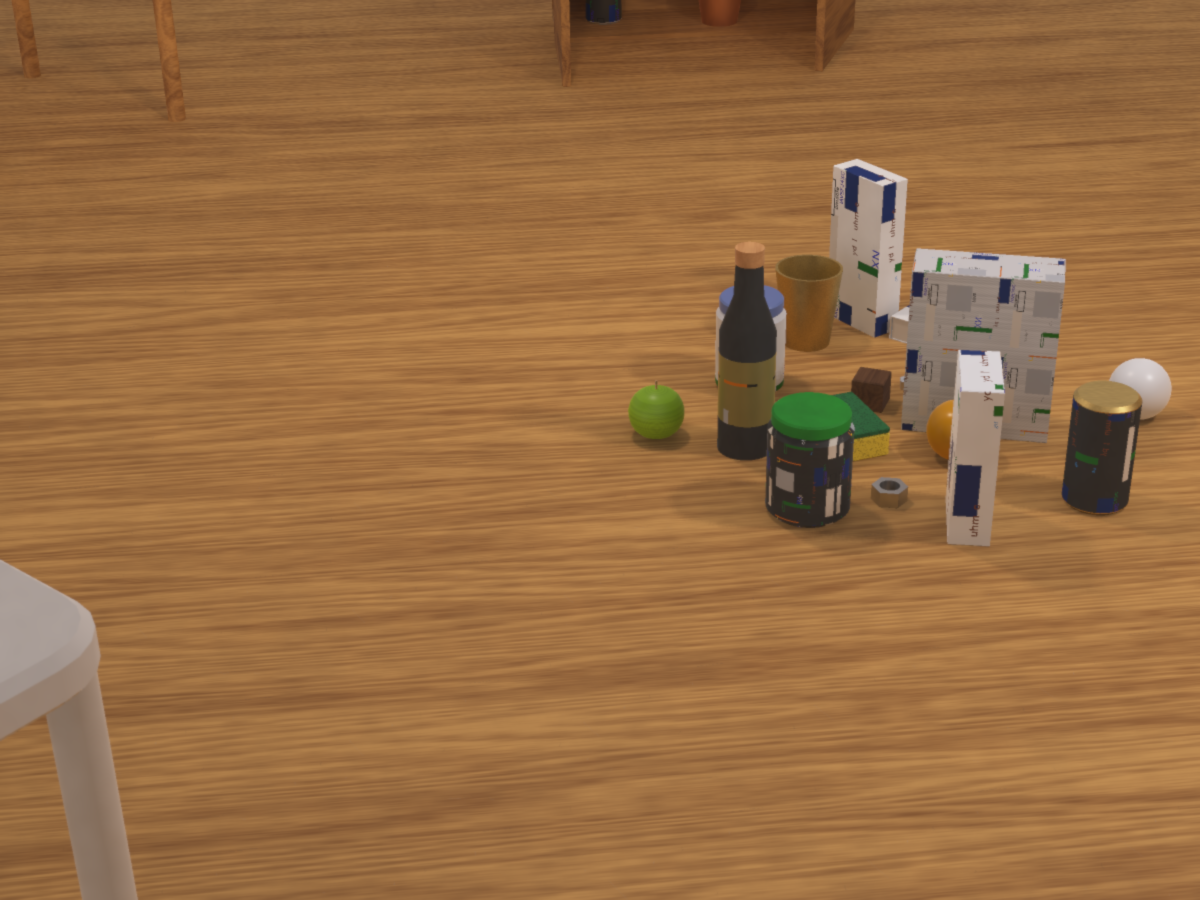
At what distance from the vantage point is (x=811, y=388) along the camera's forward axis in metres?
2.13

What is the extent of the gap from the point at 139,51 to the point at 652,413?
5.643 feet

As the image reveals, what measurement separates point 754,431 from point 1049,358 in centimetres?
31.7

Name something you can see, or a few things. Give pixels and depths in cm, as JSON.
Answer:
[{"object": "box", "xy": [974, 447], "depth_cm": 177.6}, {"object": "jar", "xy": [809, 459], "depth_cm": 181.8}]

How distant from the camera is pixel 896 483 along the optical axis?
190.7 cm

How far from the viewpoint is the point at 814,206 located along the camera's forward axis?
2618 millimetres

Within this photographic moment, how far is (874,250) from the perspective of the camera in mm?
2195

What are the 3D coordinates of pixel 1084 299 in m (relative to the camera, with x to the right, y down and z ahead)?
(0.603, -0.187, 2.330)

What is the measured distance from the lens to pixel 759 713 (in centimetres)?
159.8

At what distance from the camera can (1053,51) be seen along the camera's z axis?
323.3 cm

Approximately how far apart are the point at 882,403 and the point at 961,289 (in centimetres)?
17.9

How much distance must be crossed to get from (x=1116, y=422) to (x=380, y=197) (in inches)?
48.36

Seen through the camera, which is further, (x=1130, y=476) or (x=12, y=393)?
(x=12, y=393)

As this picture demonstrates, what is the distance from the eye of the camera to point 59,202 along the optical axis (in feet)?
8.79

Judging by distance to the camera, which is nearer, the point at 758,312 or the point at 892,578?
the point at 892,578

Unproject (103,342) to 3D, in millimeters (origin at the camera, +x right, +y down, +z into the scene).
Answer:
(-601, -130, 2266)

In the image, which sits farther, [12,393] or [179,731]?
[12,393]

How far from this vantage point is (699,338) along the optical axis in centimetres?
224.9
